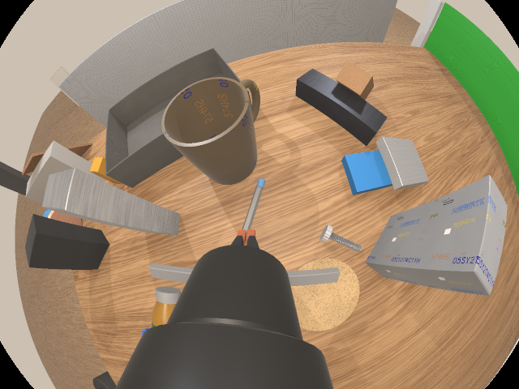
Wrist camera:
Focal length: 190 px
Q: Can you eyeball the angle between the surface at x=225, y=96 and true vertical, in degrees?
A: About 1 deg
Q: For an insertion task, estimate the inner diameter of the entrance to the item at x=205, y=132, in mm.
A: About 74 mm
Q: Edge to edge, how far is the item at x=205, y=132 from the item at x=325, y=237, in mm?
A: About 108 mm
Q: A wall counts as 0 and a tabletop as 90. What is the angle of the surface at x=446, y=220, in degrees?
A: About 0 deg
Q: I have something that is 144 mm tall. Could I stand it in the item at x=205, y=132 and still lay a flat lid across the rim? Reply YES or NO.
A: NO
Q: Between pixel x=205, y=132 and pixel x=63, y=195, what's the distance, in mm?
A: About 175 mm
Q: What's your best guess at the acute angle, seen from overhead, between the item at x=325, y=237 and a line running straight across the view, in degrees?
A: About 27 deg
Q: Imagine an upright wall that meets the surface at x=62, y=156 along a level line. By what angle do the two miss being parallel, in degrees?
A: About 0 deg
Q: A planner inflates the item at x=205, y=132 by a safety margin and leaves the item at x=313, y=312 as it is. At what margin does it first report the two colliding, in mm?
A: About 122 mm
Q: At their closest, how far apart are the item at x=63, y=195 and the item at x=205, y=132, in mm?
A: About 56 mm
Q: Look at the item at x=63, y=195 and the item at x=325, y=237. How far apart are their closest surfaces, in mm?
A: About 170 mm
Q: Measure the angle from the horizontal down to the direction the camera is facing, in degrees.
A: About 73 deg
